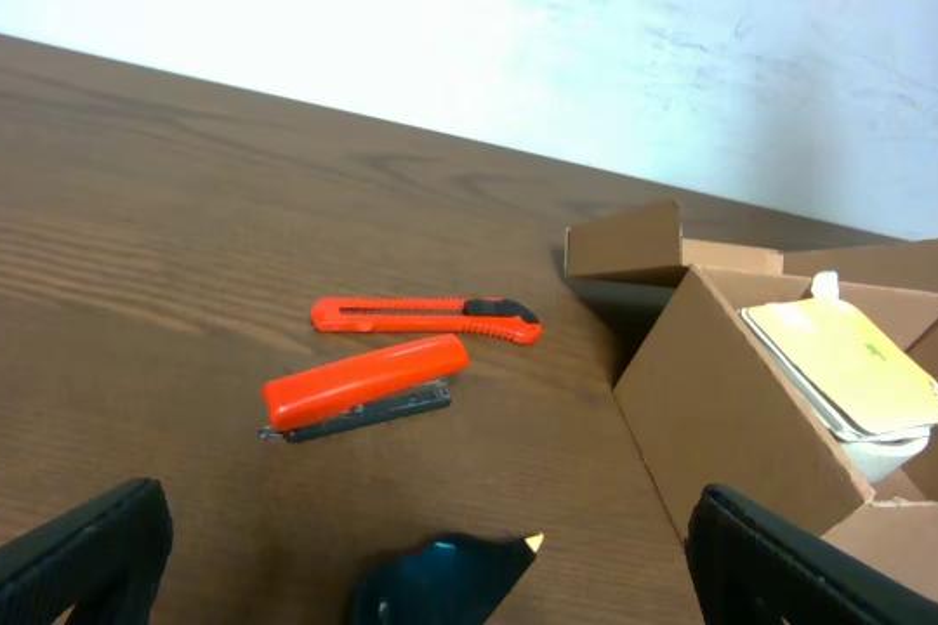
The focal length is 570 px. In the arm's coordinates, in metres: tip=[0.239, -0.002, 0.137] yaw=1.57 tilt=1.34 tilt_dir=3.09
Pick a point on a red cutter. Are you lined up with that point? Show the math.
Red cutter: at (494, 318)
Spot straight below the gripper: below the image
Gap right in the image ≈ 0.074 m
Gap up in the image ≈ 0.226 m
Image right, in the arm's axes = (cos(yaw), sin(yaw)) = (cos(1.57), sin(1.57)) = (0.001, 1.000)
Image up, in the arm's axes = (-sin(yaw), cos(yaw)) = (-1.000, 0.001)
Move = gap right × image right + gap up × image up = 0.074 × (0.001, 1.000) + 0.226 × (-1.000, 0.001) = (-0.226, 0.074) m
Goal = tip + move = (0.239, -0.002) + (-0.226, 0.074) = (0.013, 0.072) m
Length of the move = √((-0.226)² + 0.074²) = 0.238 m
Lined up (within 0.02 m)? 0.238 ≥ 0.02, so no
